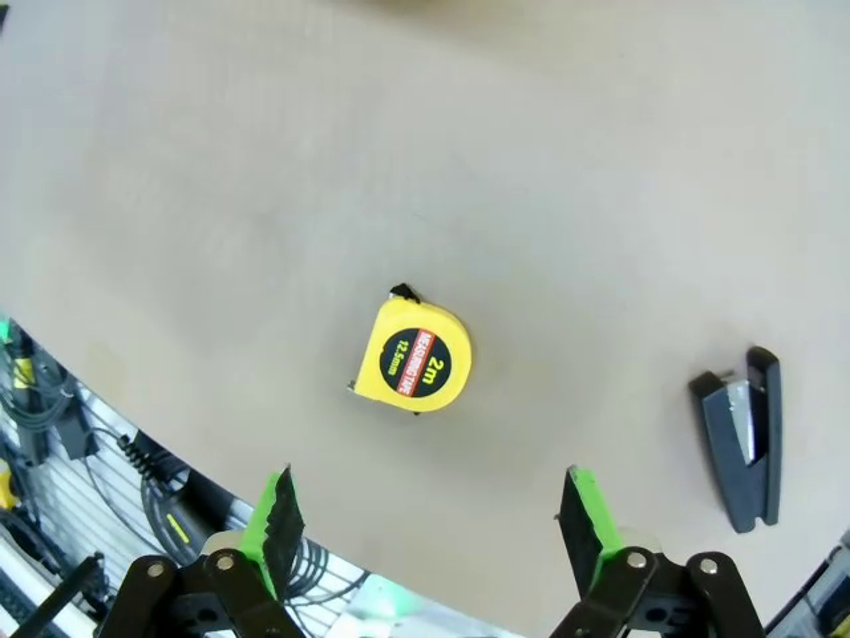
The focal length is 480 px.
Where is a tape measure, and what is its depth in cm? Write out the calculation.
Position in the image: (413, 360)
Edge pixels: (370, 335), (470, 373)
Size in pixels = √((470 − 370)² + (373 − 335)²) = 107 px
Actual size ≈ 5.7 cm
Depth = focal length × actual size ÷ size in pixels = 480 × 5.7 ÷ 107 = 25.6 cm
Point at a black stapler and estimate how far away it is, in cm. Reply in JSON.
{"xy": [744, 433], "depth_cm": 23.9}
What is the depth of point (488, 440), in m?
0.28
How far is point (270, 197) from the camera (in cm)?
27.2
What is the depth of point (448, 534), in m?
0.30
